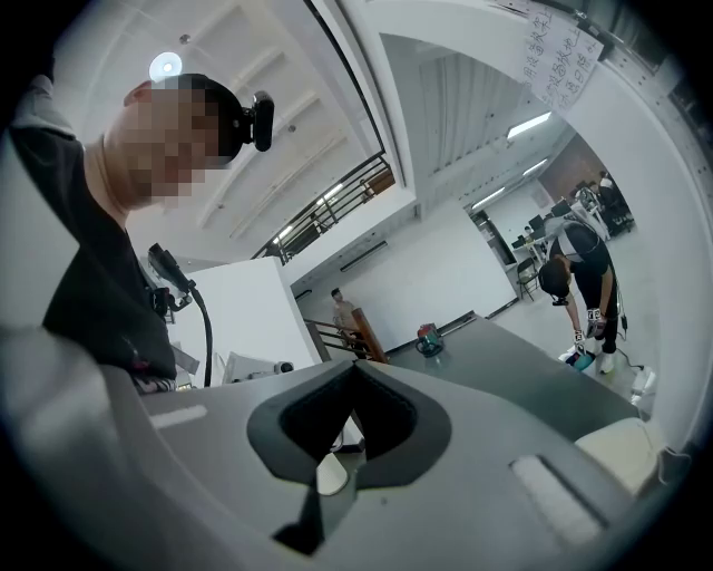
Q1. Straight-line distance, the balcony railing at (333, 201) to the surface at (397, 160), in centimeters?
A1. 182.1 centimeters

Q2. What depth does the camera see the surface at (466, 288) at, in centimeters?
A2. The camera is 322.9 centimeters from the surface at (466, 288).

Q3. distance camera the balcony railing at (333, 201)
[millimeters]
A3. Maybe 3446 millimeters.

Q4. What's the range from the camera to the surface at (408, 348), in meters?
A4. Its depth is about 3.457 meters.

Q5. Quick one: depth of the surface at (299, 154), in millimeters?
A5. 4135 millimeters or so.

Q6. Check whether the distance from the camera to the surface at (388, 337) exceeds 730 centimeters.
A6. no

